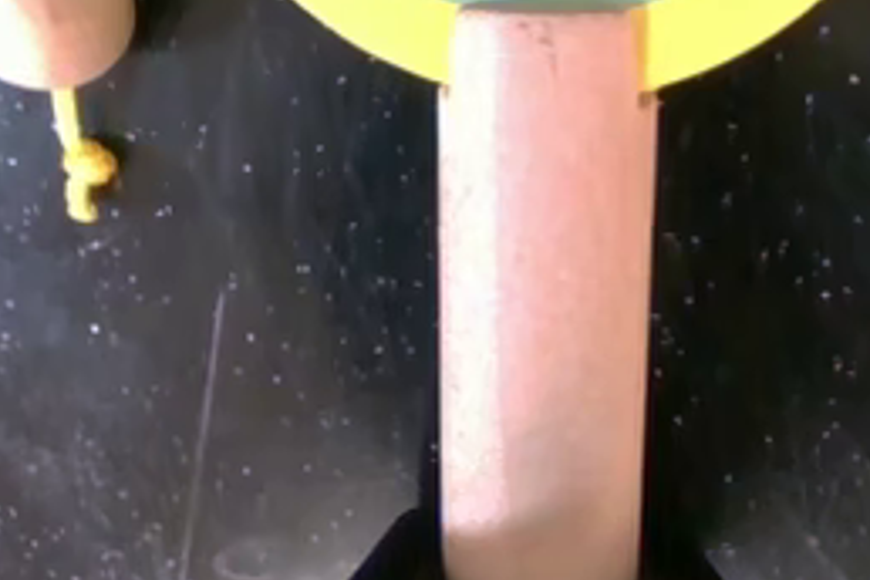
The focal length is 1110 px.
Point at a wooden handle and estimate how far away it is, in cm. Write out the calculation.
Pixel: (544, 123)
Endpoints: (442, 399), (641, 404)
Apparent size = √((641 − 442)² + (404 − 399)²) = 199 px
Actual size ≈ 1.5 cm
Depth = focal length × actual size ÷ apparent size = 1110 × 1.5 ÷ 199 = 8.4 cm
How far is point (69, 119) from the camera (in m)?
0.093
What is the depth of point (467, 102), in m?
0.078
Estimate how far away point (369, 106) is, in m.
0.093
